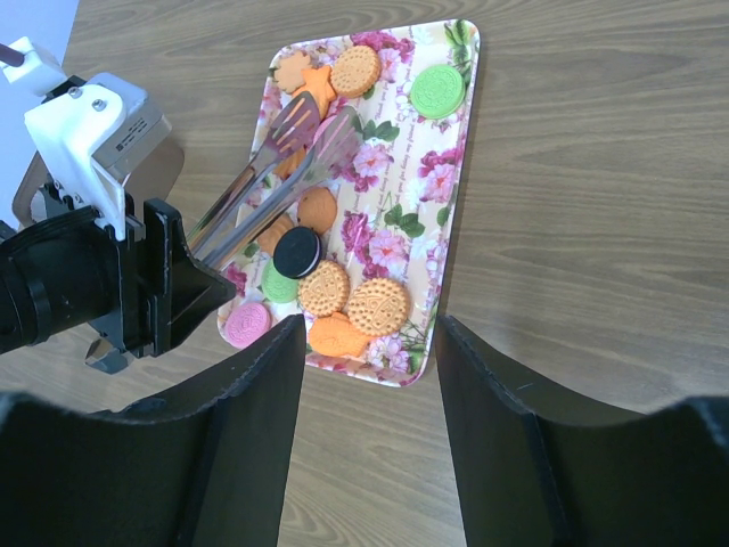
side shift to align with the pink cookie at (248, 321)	Left by 11 cm
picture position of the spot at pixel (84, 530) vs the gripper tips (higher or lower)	Lower
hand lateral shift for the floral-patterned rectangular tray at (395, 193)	Right by 2 cm
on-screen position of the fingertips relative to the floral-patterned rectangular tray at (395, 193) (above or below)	Below
